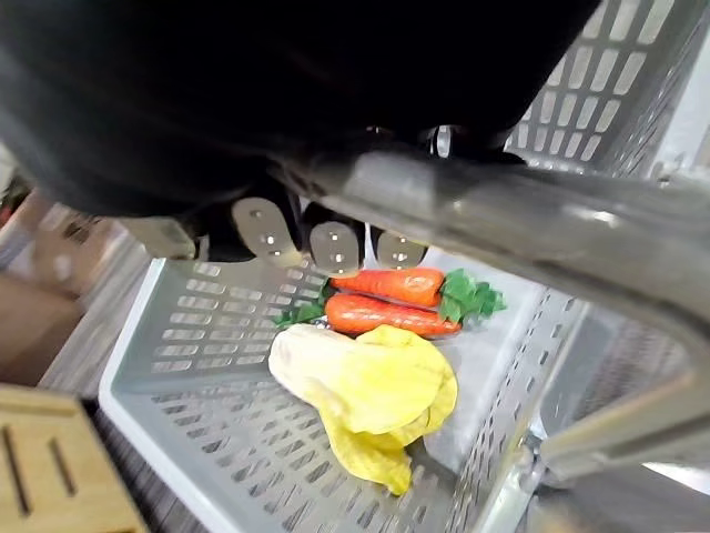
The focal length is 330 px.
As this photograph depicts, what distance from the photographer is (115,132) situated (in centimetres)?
5.1

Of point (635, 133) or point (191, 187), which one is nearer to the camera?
point (191, 187)

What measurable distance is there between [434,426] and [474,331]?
9.3 centimetres

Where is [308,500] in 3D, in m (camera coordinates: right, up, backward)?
(-0.023, -0.138, -0.209)

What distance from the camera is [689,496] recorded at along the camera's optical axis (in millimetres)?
170

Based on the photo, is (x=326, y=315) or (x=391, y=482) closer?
(x=391, y=482)

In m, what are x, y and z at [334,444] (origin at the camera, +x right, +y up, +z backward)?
(-0.010, -0.137, -0.278)

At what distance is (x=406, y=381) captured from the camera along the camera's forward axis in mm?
292

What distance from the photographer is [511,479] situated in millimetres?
112

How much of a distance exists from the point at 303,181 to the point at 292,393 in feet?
0.87

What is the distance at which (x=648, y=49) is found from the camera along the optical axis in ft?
0.60

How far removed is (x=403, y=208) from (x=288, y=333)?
0.864 ft

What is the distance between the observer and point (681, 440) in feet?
0.20

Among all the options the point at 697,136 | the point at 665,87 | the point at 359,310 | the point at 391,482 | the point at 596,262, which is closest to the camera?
the point at 596,262

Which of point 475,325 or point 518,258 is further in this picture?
point 475,325

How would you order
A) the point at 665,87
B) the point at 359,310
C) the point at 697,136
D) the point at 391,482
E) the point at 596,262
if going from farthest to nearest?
1. the point at 359,310
2. the point at 391,482
3. the point at 665,87
4. the point at 697,136
5. the point at 596,262

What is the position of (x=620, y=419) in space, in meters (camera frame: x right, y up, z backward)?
(0.059, -0.030, -0.071)

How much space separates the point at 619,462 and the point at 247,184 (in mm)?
105

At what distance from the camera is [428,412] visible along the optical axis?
29.7 cm

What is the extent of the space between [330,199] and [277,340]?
0.26 metres

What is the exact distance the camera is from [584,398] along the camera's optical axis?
150 mm

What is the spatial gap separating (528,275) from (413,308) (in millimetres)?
288

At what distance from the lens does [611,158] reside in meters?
0.23
